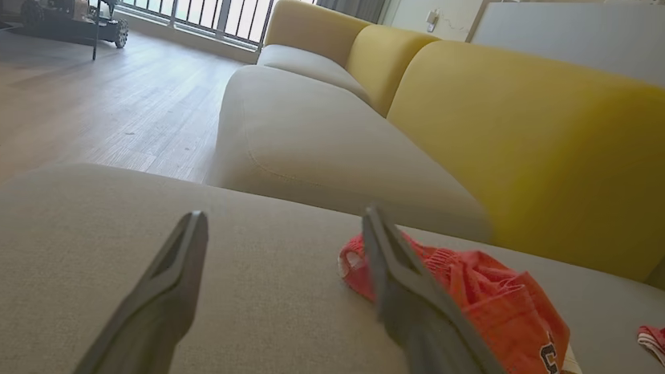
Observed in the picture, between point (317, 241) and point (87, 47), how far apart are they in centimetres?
267.7

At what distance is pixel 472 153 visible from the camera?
1102 millimetres

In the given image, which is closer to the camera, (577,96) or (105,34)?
(577,96)

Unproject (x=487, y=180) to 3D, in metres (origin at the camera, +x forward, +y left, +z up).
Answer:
(1.017, -0.377, 0.017)

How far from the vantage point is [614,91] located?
2.607ft

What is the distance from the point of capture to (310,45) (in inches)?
114.28

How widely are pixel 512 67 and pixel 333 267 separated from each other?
3.038ft

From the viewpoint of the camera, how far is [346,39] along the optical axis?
2.884 meters

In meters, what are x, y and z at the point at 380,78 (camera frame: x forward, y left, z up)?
(2.014, -0.237, 0.544)

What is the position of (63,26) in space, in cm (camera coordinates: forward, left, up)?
(231.8, 172.9, 104.2)

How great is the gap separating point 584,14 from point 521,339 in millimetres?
1382

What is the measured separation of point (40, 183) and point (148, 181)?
0.116m

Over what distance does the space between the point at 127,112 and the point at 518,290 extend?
5.699 ft

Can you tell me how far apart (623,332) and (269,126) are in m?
0.683

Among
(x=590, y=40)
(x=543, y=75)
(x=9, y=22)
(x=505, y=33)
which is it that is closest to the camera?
(x=543, y=75)

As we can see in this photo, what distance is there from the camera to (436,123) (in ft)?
4.419

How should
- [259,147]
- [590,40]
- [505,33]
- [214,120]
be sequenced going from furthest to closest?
1. [214,120]
2. [505,33]
3. [590,40]
4. [259,147]

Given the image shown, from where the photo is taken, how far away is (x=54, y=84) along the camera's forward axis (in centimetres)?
163.1

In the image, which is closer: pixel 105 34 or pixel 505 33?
pixel 505 33

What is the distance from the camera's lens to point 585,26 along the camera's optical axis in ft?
4.239

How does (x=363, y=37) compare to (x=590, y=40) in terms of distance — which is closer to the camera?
(x=590, y=40)

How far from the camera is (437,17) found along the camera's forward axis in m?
2.393

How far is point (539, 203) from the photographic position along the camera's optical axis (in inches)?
33.52
